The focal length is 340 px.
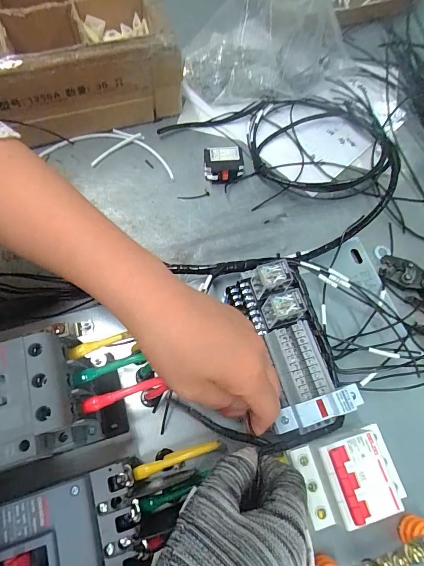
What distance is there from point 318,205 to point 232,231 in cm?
11.5

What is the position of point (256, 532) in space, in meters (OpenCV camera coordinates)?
(0.026, 0.144, 0.197)

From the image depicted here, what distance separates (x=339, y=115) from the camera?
48.7cm

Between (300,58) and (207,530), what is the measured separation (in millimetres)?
558

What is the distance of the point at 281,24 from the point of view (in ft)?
1.72

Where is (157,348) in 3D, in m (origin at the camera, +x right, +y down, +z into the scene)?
(-0.036, 0.044, 0.226)

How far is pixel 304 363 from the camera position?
29.2cm

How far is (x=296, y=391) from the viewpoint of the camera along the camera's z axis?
28.2 cm

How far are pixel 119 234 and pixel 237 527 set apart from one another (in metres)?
0.20

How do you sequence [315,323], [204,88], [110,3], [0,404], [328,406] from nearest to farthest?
[0,404] < [328,406] < [315,323] < [110,3] < [204,88]

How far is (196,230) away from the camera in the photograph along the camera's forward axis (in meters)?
0.40

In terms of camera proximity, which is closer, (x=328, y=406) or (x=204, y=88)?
(x=328, y=406)

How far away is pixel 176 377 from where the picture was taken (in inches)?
9.06

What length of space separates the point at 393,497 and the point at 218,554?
13.4cm

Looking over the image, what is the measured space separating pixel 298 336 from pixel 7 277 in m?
0.29

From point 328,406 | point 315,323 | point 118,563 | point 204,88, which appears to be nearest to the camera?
point 118,563

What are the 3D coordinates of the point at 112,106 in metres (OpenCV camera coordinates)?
(-0.124, -0.220, 0.425)

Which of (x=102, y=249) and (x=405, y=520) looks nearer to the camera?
(x=102, y=249)

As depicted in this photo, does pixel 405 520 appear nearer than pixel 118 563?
No

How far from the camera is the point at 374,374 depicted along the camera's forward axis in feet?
1.05

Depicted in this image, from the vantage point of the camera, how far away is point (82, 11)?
1.315 ft

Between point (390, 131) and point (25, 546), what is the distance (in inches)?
23.02

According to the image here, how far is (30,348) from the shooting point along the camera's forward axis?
220 mm
